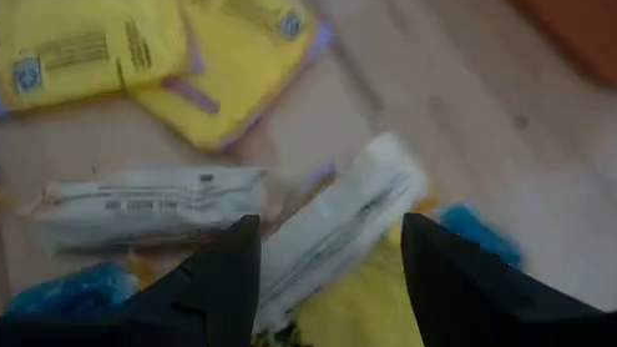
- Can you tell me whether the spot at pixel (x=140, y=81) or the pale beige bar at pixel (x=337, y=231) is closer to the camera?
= pale beige bar at pixel (x=337, y=231)
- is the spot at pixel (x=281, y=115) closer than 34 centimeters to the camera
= Yes.
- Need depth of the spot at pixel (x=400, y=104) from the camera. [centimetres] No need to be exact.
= 18
